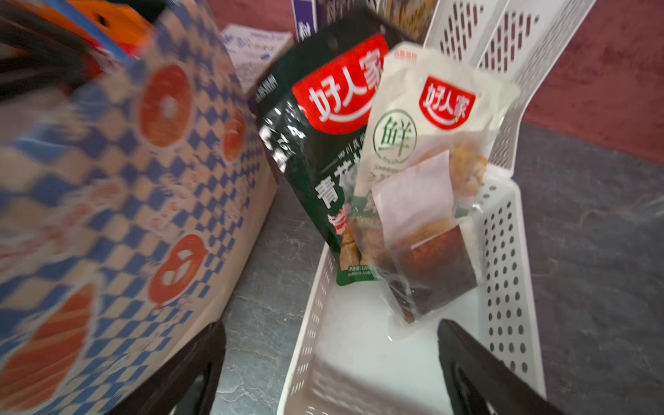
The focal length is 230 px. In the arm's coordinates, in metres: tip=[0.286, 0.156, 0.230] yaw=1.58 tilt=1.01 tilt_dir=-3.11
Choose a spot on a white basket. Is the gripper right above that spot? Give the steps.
White basket: at (363, 374)
Going straight down, the gripper lands at: (336, 348)
Gap right in the picture ~ 0.032 m
Gap up in the picture ~ -0.023 m
Picture right, in the arm's axes = (cos(yaw), sin(yaw)) = (cos(1.58), sin(1.58)) = (-0.009, 1.000)
Picture up, in the arm's axes = (-sin(yaw), cos(yaw)) = (-1.000, -0.009)
Move = gap right * picture right + gap up * picture up = 0.032 * (-0.009, 1.000) + (-0.023) * (-1.000, -0.009) = (0.023, 0.032) m
Goal = tip + move = (0.286, 0.156) + (0.023, 0.032) = (0.309, 0.188) m
Length of the move = sqrt(0.023**2 + 0.032**2) = 0.039 m
Lined up (within 0.02 m)? 0.039 >= 0.02, so no
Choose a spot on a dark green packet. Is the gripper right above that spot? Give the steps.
Dark green packet: at (316, 88)
Going straight down, the gripper lands at: (336, 348)
Gap right in the picture ~ -0.011 m
Gap up in the picture ~ 0.174 m
Picture right, in the arm's axes = (cos(yaw), sin(yaw)) = (cos(1.58), sin(1.58)) = (-0.009, 1.000)
Picture up, in the arm's axes = (-sin(yaw), cos(yaw)) = (-1.000, -0.009)
Move = gap right * picture right + gap up * picture up = -0.011 * (-0.009, 1.000) + 0.174 * (-1.000, -0.009) = (-0.174, -0.013) m
Goal = tip + move = (0.286, 0.156) + (-0.174, -0.013) = (0.112, 0.143) m
Length of the move = sqrt((-0.174)**2 + (-0.013)**2) = 0.174 m
Lined up (within 0.02 m)? 0.174 >= 0.02, so no
